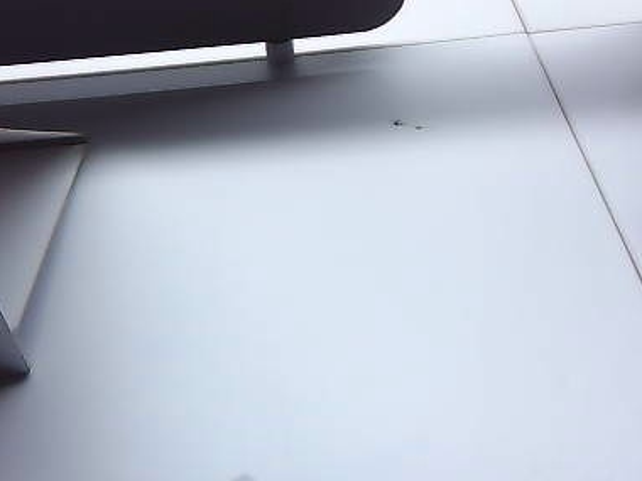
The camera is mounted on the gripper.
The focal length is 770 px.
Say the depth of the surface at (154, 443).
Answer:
399 mm
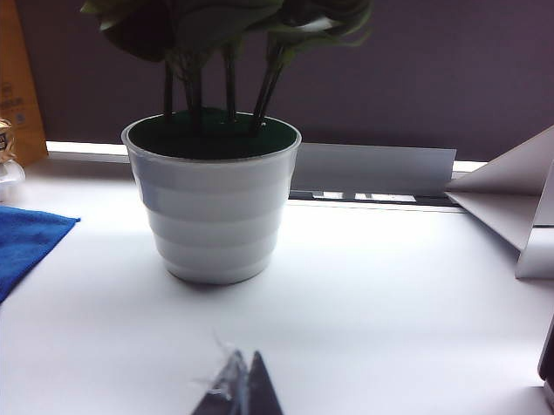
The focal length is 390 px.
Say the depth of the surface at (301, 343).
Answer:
316 mm
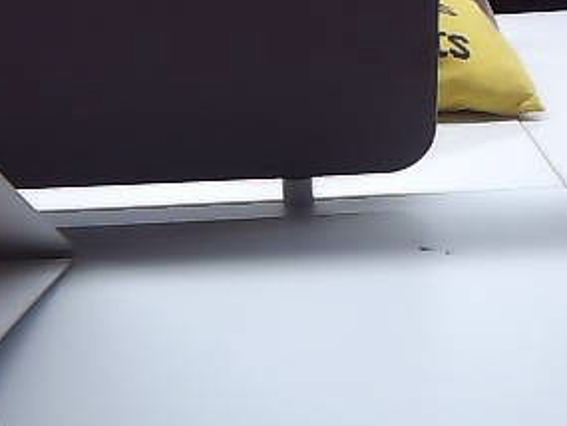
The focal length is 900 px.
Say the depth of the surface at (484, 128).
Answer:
855 mm
